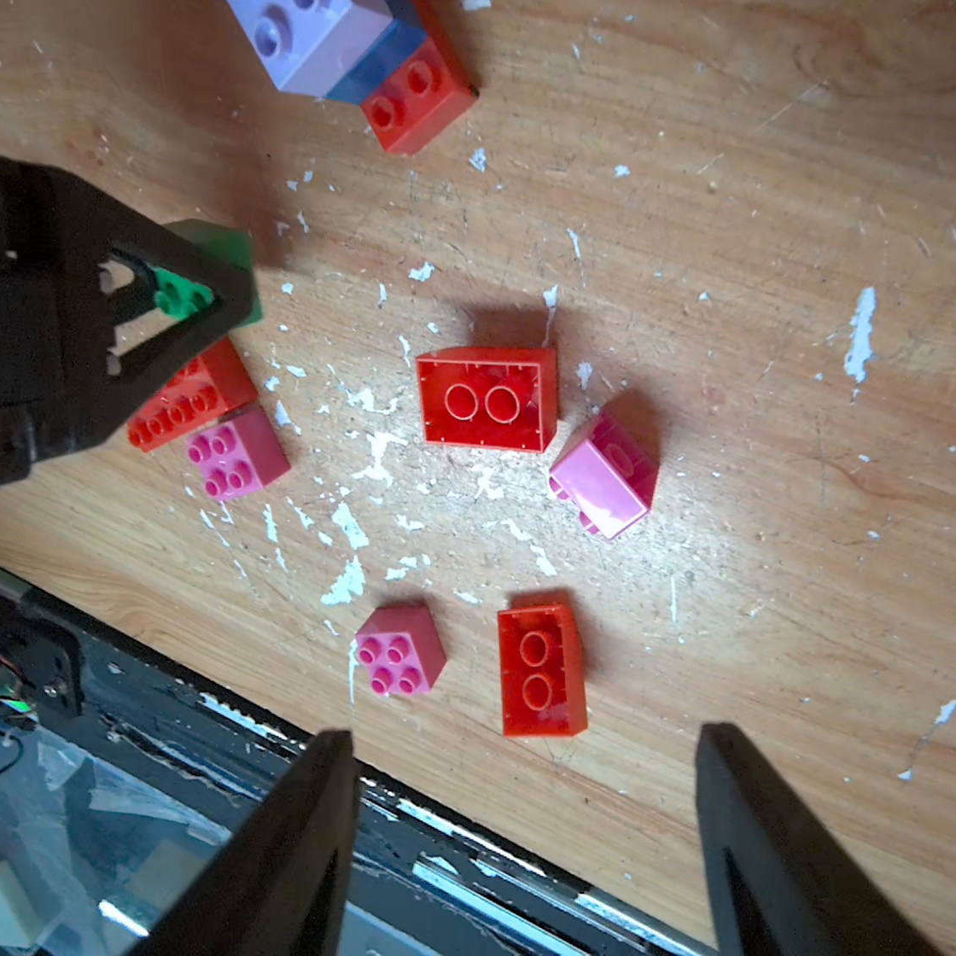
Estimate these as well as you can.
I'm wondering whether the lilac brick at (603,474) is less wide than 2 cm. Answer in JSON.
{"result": false}
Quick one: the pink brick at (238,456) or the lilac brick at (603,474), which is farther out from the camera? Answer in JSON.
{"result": "pink brick"}
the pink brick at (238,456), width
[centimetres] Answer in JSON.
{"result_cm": 4}
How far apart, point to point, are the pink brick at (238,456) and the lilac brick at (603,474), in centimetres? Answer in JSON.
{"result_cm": 17}
